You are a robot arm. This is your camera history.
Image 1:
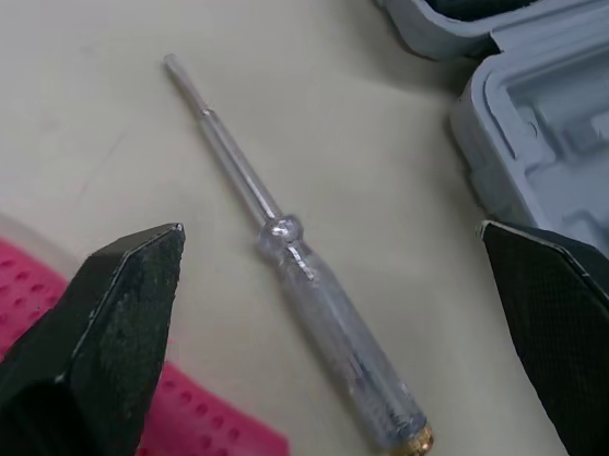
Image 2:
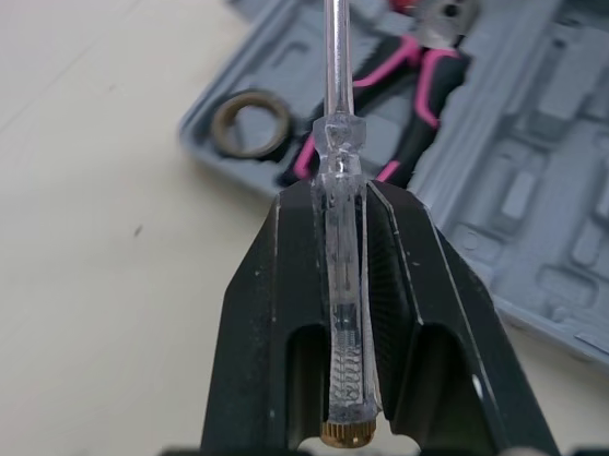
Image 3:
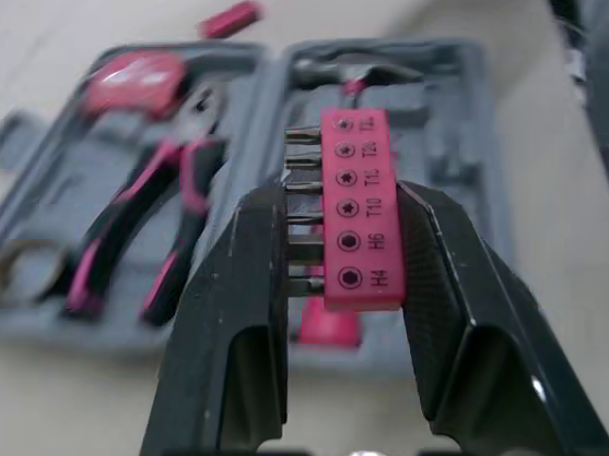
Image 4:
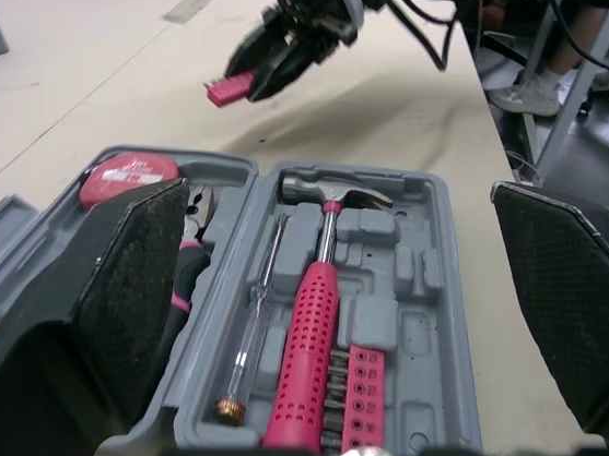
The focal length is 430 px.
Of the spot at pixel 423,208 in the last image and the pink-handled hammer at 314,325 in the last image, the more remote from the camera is the spot at pixel 423,208 in the last image.
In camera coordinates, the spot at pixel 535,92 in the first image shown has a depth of 131 mm.
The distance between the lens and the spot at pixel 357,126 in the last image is 376 mm.
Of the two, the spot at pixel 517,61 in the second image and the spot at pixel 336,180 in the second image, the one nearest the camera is the spot at pixel 336,180 in the second image.
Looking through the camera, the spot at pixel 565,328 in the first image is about 67 mm away.
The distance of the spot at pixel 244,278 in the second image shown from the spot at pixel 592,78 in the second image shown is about 234 mm.
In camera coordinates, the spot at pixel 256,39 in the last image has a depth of 313 mm.
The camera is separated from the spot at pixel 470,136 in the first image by 124 mm.
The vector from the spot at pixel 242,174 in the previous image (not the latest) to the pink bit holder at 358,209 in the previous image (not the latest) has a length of 151 mm.
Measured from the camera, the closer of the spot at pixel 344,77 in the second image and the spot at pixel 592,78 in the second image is the spot at pixel 344,77 in the second image.
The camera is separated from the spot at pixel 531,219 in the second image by 190 mm.
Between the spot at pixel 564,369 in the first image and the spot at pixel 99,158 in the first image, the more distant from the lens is the spot at pixel 99,158 in the first image.
